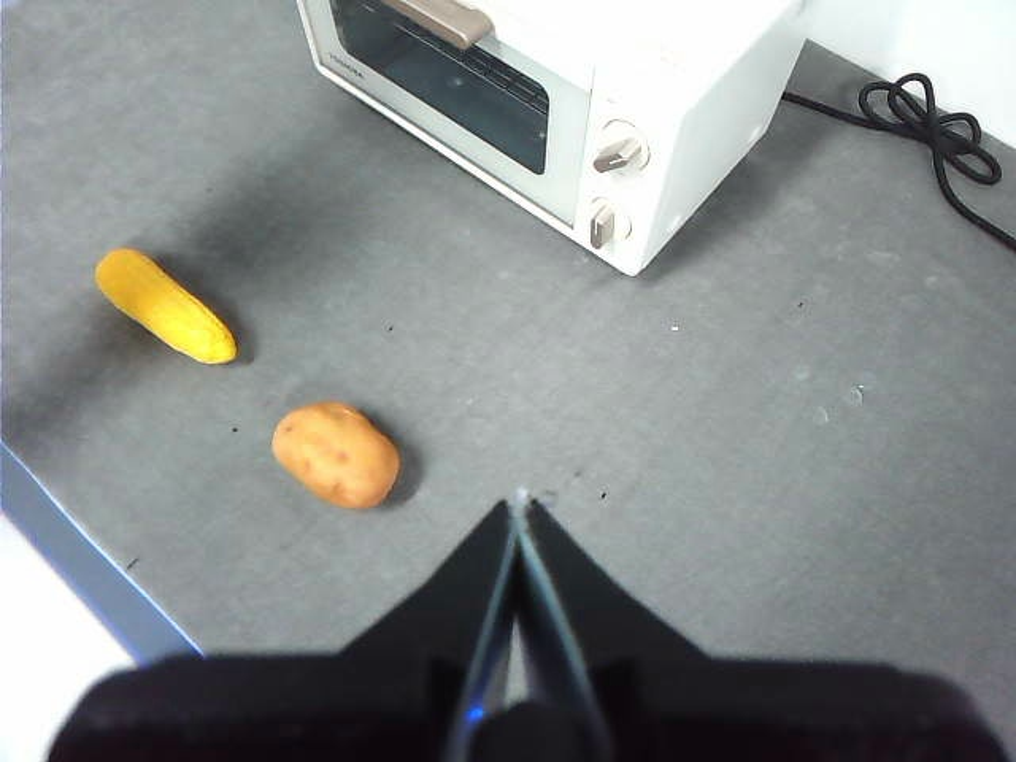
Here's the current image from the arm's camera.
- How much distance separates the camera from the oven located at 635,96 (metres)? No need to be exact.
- 0.44 metres
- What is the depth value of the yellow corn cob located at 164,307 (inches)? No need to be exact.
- 21 inches
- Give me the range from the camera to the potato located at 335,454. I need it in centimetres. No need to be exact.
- 48 centimetres
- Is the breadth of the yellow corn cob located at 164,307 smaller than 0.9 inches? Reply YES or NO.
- NO
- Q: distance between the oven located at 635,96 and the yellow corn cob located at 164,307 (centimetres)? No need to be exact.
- 37 centimetres
